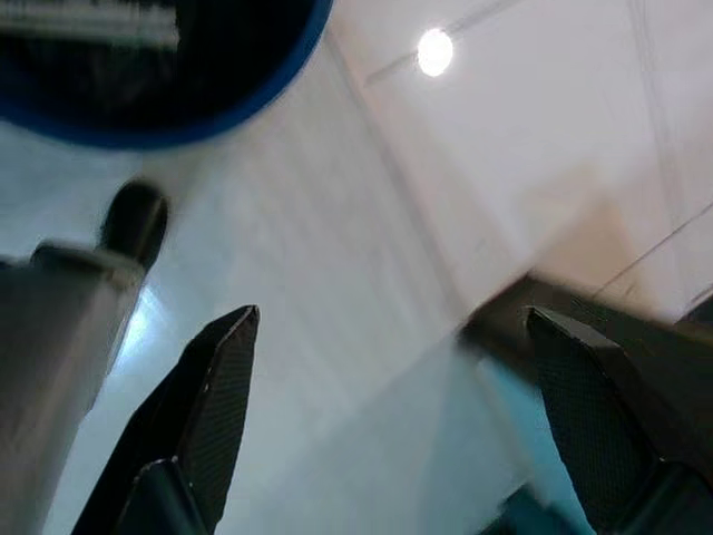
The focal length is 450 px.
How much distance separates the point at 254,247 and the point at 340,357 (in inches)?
8.03

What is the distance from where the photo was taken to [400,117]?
61.8cm

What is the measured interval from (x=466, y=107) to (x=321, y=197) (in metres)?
0.257

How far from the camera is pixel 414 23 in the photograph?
1.975 feet

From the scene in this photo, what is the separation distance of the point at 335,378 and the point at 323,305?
11.5 cm

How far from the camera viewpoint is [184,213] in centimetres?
54.3

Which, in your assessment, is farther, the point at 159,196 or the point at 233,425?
the point at 159,196

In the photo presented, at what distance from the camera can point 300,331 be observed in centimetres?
62.2

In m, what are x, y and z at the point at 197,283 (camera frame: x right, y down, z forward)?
(-0.200, 0.027, 0.563)

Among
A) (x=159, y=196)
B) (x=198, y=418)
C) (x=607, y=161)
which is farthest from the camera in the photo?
(x=607, y=161)

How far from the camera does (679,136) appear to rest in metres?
0.871

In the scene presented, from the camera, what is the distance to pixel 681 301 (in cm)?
96.2

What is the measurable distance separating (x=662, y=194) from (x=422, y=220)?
56.1 cm

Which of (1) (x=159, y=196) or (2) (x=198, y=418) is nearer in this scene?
(2) (x=198, y=418)

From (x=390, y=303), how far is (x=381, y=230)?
4.38 inches

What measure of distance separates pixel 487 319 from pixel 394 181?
290mm

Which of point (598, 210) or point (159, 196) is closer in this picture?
point (159, 196)

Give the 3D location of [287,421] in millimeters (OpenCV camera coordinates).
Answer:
(-99, 230, 645)

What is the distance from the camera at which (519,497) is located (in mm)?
893

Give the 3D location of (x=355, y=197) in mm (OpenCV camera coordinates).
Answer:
(-1, -87, 613)

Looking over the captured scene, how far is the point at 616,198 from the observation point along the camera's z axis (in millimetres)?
835

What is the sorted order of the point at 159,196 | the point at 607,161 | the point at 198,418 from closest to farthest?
the point at 198,418 < the point at 159,196 < the point at 607,161

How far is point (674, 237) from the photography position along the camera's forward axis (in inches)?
36.35
